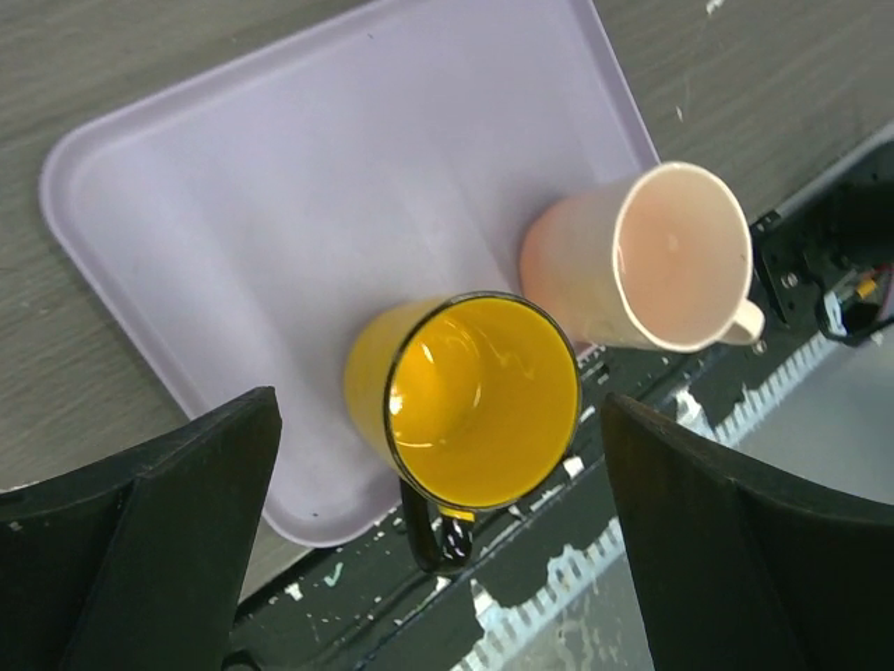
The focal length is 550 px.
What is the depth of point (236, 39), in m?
0.25
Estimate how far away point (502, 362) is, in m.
0.27
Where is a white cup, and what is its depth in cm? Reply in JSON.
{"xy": [637, 262], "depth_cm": 31.9}
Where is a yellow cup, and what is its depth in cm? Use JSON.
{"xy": [464, 387], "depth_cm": 29.1}
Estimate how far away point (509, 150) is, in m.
0.31
